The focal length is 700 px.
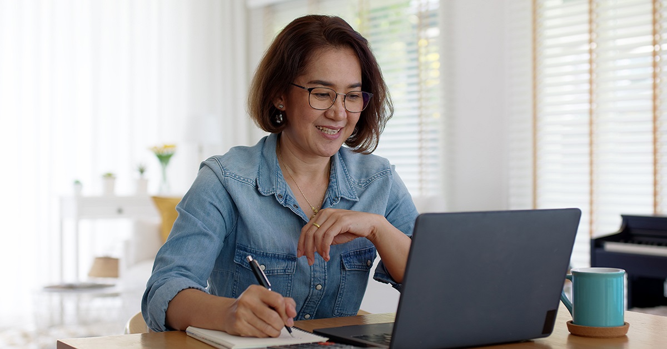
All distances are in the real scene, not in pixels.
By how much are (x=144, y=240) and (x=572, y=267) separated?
2.26 meters

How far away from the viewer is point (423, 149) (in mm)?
4371

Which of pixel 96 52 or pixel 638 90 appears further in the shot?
pixel 96 52

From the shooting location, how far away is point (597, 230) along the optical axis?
3.62m

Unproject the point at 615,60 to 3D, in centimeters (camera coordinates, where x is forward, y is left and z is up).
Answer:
(347, -139, 56)

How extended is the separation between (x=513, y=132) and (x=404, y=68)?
0.90 metres

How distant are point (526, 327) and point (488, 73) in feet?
10.2

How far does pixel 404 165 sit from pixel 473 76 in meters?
0.77

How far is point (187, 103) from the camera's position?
17.2 ft

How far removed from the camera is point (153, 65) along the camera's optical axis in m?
5.04

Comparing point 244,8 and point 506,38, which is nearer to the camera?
point 506,38

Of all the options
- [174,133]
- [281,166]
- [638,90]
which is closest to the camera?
[281,166]

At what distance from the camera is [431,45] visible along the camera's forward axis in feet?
14.0

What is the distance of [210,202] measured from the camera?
1.35 meters

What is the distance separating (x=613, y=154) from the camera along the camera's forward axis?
11.6 ft

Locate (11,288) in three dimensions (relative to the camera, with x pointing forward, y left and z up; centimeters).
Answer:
(442, 203, -71)

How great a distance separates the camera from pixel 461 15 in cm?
405

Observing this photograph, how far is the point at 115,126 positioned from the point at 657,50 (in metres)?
3.40

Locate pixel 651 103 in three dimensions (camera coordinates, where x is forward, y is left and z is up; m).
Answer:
(3.37, -1.52, 0.34)

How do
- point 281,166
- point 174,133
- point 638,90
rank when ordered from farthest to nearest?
point 174,133, point 638,90, point 281,166

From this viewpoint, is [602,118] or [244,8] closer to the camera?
[602,118]

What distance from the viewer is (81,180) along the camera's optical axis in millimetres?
4684

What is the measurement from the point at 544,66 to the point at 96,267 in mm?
2777
